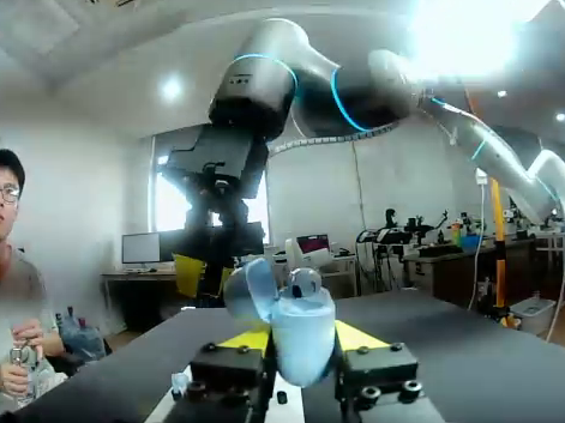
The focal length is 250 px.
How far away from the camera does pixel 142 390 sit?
0.224 metres

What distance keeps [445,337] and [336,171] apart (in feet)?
8.621

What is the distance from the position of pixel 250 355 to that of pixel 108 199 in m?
3.153

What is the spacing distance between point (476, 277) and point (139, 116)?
3558mm

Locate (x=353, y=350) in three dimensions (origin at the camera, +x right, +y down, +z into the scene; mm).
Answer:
(29, 58, 91)

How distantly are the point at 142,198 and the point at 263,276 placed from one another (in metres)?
3.381

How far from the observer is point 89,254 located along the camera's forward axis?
2.058 metres

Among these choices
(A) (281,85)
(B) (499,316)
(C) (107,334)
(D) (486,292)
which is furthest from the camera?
(C) (107,334)

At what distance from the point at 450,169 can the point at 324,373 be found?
130.29 inches

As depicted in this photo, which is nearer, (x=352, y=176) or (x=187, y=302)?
(x=187, y=302)

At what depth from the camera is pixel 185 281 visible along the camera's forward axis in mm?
218

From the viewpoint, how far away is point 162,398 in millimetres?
213

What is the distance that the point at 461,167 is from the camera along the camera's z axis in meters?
2.598

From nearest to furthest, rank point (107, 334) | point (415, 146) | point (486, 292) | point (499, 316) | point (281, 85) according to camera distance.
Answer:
1. point (281, 85)
2. point (499, 316)
3. point (486, 292)
4. point (107, 334)
5. point (415, 146)

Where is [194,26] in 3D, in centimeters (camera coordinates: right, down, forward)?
(-67.1, -136.7, 141.3)

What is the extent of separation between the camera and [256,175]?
0.271 meters

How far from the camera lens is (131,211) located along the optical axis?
287.8 centimetres

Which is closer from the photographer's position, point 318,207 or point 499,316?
point 499,316

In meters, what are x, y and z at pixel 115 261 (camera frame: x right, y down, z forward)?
(-1.977, 0.549, 2.460)

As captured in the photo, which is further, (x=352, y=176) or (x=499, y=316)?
(x=352, y=176)

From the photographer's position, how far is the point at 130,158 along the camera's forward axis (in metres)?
2.910

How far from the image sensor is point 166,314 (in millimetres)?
2513

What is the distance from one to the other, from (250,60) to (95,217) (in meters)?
2.834
